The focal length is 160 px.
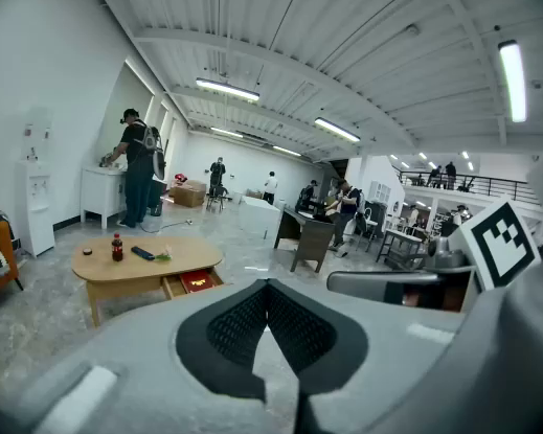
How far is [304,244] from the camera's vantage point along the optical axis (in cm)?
201.8

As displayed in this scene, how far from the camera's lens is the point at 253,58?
149.0cm

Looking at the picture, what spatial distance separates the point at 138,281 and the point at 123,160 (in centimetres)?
280.6

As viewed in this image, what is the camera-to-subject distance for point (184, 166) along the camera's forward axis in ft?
16.00

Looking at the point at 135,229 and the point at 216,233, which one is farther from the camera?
the point at 216,233

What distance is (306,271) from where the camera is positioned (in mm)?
2213

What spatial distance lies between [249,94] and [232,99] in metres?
1.20

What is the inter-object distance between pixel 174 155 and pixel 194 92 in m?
2.31

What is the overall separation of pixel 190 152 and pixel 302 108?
12.931ft

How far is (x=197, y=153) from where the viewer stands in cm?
485.9

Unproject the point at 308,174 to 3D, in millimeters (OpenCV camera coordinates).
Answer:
(1382, -1603, 5689)

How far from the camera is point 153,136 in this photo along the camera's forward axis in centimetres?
173.0

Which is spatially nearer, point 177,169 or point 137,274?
point 137,274

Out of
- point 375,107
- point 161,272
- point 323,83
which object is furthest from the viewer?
point 375,107

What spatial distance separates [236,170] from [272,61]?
3968mm

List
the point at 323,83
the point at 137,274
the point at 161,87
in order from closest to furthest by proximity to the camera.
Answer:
1. the point at 137,274
2. the point at 323,83
3. the point at 161,87

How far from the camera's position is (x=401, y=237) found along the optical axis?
261.9 centimetres

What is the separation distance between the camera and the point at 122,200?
182.9 cm

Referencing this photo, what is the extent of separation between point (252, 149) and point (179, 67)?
3.43 meters

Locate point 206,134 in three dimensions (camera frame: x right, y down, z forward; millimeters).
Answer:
(-2226, -2808, 4719)

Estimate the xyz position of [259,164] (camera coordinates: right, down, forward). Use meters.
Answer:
(-0.406, -1.846, 5.344)

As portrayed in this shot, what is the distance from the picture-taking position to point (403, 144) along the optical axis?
298.0 cm

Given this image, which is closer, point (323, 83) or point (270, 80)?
point (323, 83)
